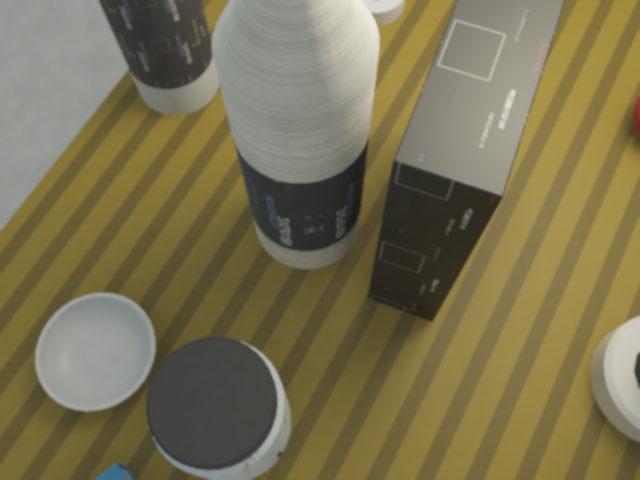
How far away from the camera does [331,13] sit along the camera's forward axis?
0.31 m

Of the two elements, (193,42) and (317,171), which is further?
(193,42)

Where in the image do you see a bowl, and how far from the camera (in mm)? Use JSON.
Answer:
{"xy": [95, 352], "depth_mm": 517}

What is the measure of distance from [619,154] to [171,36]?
1.297 feet

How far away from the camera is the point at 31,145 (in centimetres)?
168.8

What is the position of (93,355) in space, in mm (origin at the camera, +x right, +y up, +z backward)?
(-177, -90, -516)

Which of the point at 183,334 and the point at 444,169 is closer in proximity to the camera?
the point at 444,169

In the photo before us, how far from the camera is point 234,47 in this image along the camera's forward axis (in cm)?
32.3

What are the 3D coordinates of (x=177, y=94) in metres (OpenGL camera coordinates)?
(-0.124, 0.127, -0.574)

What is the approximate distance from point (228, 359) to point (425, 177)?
0.551ft

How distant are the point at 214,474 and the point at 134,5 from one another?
12.80 inches

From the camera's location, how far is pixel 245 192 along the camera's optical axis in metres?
0.57

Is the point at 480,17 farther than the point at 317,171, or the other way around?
the point at 317,171

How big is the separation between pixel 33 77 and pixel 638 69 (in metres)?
1.59

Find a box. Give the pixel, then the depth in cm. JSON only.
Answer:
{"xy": [459, 148], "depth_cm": 32.6}

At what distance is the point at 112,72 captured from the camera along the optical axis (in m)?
1.77

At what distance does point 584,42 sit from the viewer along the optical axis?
0.63 metres

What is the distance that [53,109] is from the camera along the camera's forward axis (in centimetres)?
172.9

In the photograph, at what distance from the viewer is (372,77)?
0.35 metres
